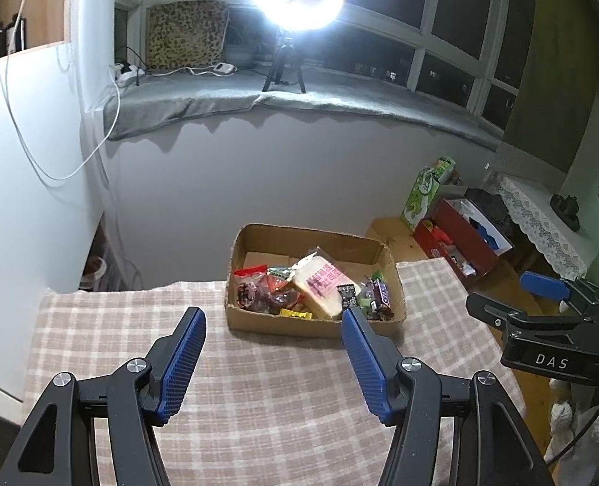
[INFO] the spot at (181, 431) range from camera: 24.6cm
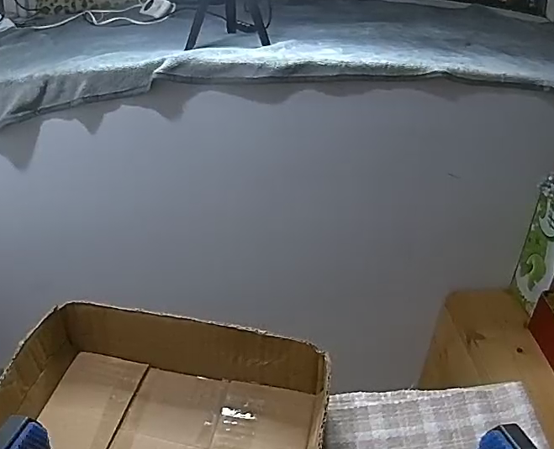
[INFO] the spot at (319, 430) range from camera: 35.4cm
